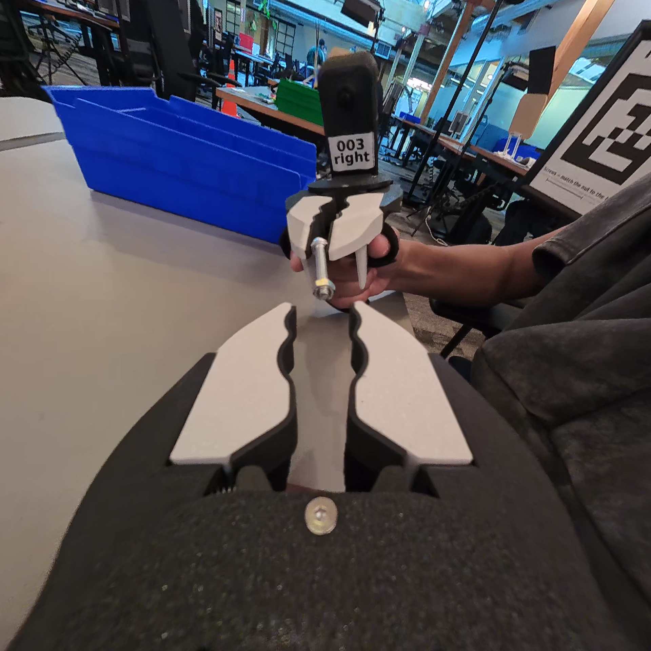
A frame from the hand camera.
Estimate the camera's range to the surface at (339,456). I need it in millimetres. 196
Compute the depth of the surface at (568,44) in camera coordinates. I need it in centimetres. 274.4
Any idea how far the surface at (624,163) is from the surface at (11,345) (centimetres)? 91.0
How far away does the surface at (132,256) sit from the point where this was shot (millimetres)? 290
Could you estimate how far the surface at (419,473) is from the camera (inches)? 2.5
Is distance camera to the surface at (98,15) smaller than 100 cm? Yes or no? no
